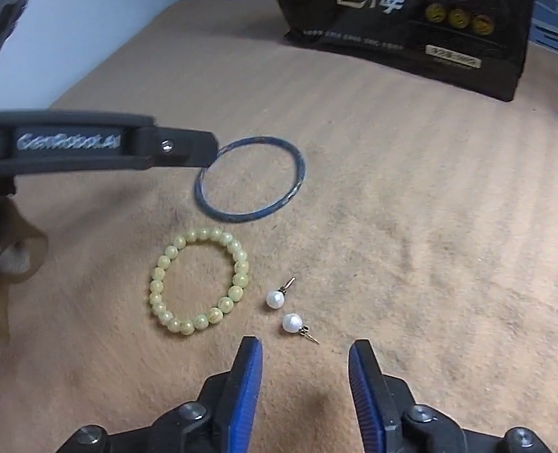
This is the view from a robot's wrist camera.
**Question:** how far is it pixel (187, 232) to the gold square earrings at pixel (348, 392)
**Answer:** not in the image

